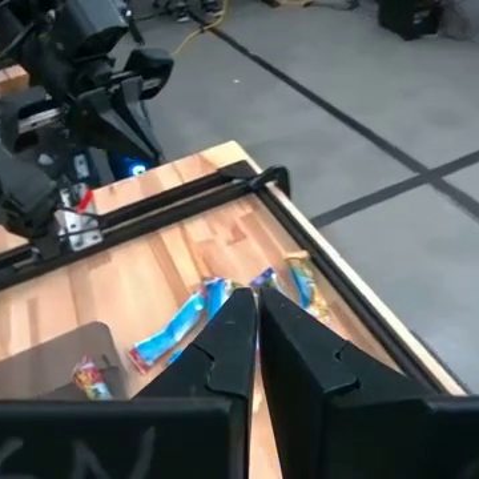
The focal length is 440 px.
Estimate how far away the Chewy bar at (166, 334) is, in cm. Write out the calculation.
True span ≈ 12.1 cm
Edges: (134, 364), (203, 301)
Apparent span = √((203 − 134)² + (364 − 301)²) = 93 px
Depth = focal length × true span ÷ apparent span = 440 × 12.1 ÷ 93 = 57.2 cm
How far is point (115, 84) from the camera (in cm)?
40.0
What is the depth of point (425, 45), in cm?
308.0
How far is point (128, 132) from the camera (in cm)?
39.0
